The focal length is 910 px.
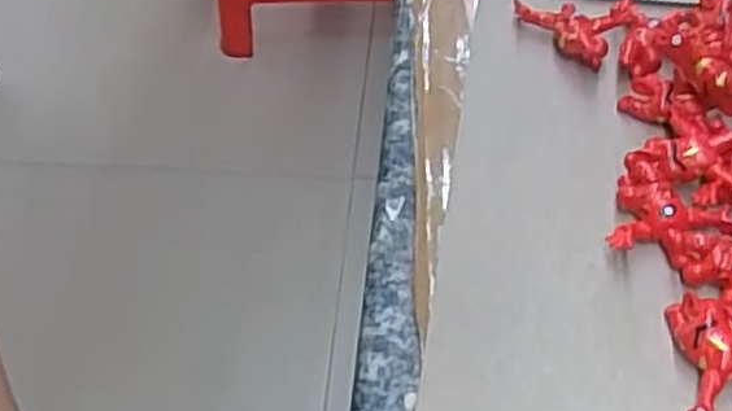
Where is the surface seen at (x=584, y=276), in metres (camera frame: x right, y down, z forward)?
(0.080, 0.026, 0.325)

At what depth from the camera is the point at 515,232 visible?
13.29 inches

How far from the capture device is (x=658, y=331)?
31.0 cm

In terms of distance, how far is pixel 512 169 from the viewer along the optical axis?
360 millimetres

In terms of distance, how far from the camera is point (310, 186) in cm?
135.2

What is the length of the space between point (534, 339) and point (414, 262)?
0.185 feet

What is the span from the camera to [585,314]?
0.316 m

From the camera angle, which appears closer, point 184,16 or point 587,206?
point 587,206

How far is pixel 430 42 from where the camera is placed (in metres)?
0.413

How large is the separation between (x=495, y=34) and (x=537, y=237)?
0.117 metres

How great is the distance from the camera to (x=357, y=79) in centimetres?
159.0

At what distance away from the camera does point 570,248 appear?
331 millimetres

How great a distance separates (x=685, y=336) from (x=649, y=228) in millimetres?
47

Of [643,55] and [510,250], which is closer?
[510,250]

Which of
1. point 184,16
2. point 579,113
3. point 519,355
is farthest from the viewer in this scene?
point 184,16

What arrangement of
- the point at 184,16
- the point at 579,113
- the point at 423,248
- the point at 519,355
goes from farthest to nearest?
1. the point at 184,16
2. the point at 579,113
3. the point at 423,248
4. the point at 519,355

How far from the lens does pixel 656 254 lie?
32.8 cm

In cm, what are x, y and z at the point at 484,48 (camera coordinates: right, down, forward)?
(5.3, -6.9, 40.6)

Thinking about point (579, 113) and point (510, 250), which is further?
point (579, 113)

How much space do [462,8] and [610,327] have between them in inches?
7.00

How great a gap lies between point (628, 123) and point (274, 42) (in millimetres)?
1227

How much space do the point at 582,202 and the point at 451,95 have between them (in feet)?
0.256

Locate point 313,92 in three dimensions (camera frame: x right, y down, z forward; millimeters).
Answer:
(-85, -191, 1596)
